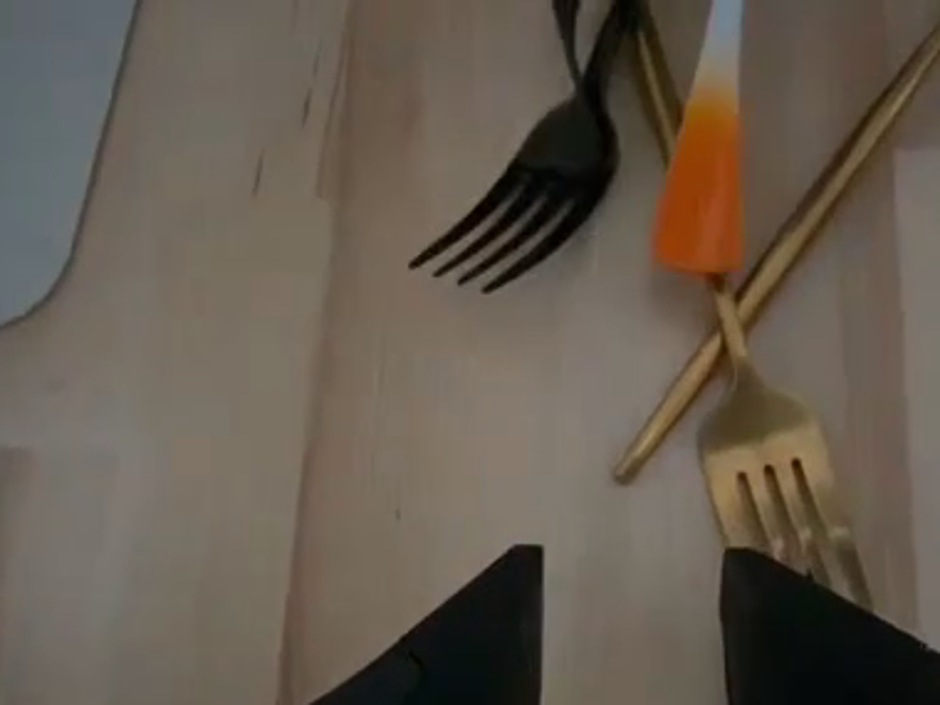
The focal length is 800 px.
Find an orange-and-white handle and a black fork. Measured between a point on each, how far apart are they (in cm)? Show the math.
Orange-and-white handle: pixel (701, 199), depth ≈ 17.6 cm
Black fork: pixel (542, 199), depth ≈ 19.6 cm
Difference across the image ≈ 3.6 cm
Depth difference = 19.6 - 17.6 = 2.0 cm
Total distance = √(difference across the image² + depth difference²) = √(3.6² + 2.0²) = 4.1 cm
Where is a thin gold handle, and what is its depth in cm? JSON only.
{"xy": [656, 87], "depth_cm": 20.0}
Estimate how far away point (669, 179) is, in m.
0.18
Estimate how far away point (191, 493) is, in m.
0.19
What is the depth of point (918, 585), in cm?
17.2
